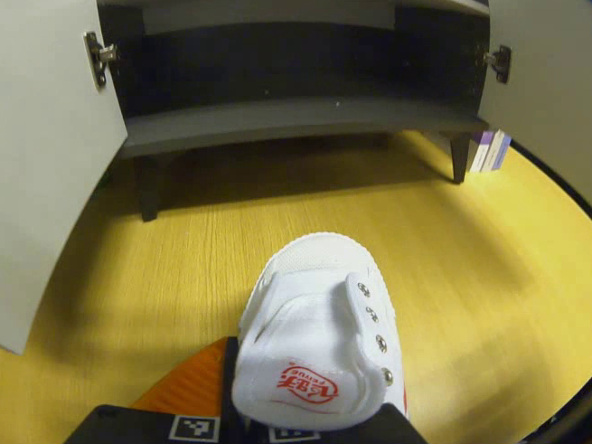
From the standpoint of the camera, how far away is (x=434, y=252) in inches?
12.22

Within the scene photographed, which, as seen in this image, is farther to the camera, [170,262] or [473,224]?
[473,224]

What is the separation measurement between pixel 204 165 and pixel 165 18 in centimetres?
31.3

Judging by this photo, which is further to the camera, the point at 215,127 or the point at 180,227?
the point at 180,227

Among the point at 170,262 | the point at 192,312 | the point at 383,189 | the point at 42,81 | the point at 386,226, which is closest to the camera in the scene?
the point at 42,81

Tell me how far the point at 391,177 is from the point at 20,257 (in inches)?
17.11

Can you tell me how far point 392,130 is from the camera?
290 mm

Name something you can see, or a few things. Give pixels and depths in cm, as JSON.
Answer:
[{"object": "white shoe", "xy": [320, 331], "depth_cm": 11.6}, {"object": "open shoe cabinet", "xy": [288, 118], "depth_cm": 27.3}]

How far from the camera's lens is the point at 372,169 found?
0.42 meters

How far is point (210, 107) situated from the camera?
0.30 meters

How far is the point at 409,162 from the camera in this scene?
17.55 inches

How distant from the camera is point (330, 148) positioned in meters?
0.46

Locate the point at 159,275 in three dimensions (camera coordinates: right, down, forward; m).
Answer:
(-0.140, 0.065, 0.272)

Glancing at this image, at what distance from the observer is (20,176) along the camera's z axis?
3.75 inches

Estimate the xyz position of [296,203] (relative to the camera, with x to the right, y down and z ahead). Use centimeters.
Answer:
(0.2, -2.6, 36.3)

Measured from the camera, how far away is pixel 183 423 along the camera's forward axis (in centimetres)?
6.4

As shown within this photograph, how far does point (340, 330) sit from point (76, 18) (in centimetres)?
28.9

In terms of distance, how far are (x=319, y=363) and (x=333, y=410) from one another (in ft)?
0.08
